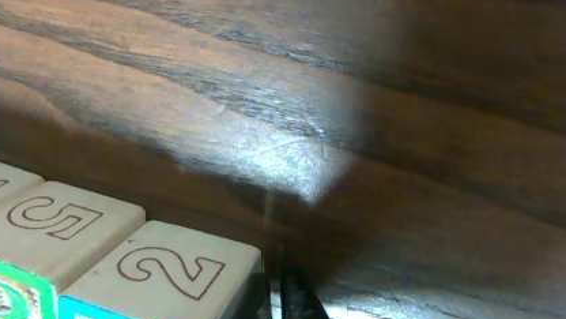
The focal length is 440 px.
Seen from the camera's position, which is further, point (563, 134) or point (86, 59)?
point (86, 59)

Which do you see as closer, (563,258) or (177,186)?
(563,258)

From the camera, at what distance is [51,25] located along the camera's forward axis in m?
0.095

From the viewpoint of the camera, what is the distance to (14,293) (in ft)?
0.270

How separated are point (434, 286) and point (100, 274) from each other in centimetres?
6.5

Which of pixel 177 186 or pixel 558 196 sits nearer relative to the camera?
pixel 558 196

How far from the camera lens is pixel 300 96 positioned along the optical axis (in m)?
0.083

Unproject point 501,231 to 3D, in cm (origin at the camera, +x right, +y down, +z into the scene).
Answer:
(3.9, 1.3, 8.1)

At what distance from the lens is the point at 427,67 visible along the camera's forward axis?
0.246ft

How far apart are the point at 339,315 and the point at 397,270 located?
18mm

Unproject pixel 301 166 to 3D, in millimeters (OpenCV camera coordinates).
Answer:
(4, 1, 88)

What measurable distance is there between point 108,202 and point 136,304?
34 millimetres

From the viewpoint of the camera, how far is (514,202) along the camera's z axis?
0.078m

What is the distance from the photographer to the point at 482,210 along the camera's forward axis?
8.1cm

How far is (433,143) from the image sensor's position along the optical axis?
79 mm

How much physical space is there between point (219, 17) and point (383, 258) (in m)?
0.057

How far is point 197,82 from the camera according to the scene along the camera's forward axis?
0.291ft

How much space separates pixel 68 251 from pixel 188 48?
0.154 feet

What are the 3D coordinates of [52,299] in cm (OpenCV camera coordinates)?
(-4.2, 2.6, 7.9)

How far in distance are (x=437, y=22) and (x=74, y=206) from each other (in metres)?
0.085

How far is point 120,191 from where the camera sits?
105mm
